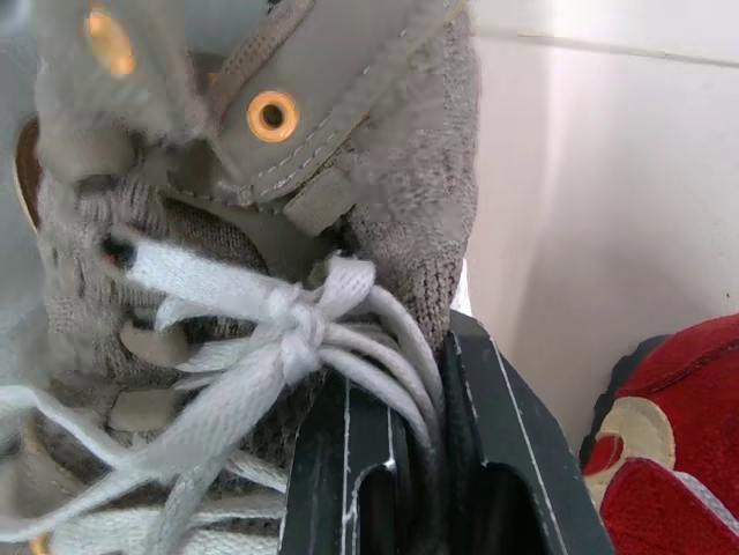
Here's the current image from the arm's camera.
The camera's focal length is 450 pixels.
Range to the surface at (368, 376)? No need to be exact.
Looks like 7 centimeters.
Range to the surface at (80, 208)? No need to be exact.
Looks like 8 centimeters.
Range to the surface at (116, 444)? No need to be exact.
Looks like 8 centimeters.
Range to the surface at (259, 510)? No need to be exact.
Looks like 8 centimeters.
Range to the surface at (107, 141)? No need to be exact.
Looks like 7 centimeters.
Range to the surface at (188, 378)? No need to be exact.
Looks like 9 centimeters.
